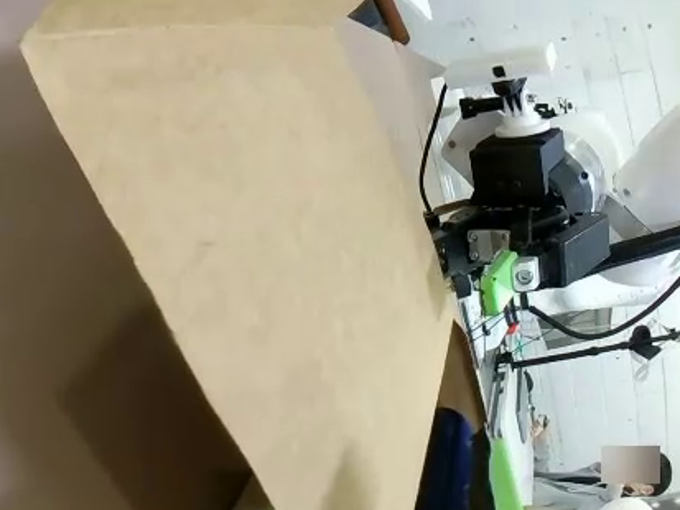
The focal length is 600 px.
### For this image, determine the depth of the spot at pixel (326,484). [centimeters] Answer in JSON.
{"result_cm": 14.4}

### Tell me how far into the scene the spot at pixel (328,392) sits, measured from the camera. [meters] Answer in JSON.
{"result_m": 0.164}

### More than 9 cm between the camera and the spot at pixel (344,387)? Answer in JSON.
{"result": true}

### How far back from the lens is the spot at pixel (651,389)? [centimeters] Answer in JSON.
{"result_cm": 325.2}

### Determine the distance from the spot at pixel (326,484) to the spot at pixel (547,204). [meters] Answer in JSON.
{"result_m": 0.284}

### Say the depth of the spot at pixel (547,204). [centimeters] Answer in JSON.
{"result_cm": 37.5}

